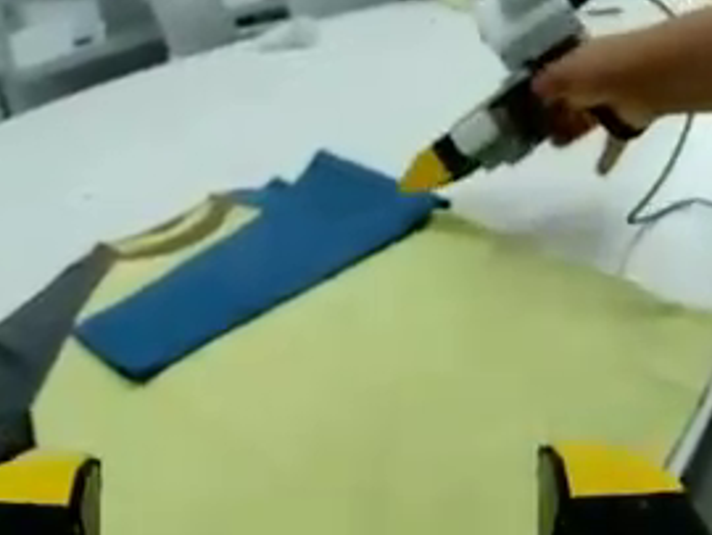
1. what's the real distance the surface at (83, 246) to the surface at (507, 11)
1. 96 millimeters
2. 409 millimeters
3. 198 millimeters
2. 409 millimeters
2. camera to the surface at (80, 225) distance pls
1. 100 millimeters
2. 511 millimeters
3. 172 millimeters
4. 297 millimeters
2. 511 millimeters
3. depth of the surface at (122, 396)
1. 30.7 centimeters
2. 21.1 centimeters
1. 30.7 centimeters
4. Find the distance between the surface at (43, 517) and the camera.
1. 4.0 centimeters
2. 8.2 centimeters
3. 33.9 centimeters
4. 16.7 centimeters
2. 8.2 centimeters
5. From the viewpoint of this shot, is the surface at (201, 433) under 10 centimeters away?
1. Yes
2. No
2. No
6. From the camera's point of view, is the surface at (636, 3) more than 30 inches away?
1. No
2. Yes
2. Yes
